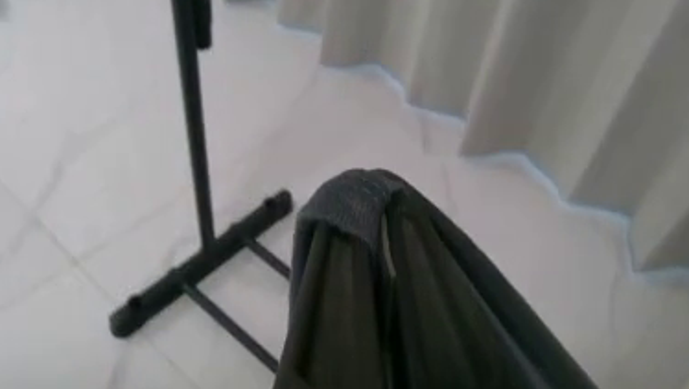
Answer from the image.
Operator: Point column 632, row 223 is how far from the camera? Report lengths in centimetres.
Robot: Approximately 120.3cm.
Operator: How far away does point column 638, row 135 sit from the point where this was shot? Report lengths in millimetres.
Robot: Approximately 1115mm.
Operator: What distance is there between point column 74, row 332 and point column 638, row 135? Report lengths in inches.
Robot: Just about 41.2in.
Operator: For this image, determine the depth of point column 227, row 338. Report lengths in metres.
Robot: Roughly 0.970m.
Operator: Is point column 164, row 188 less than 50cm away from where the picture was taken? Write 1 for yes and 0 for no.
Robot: 0
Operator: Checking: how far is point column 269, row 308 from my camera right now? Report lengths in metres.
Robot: Depth: 1.017m.
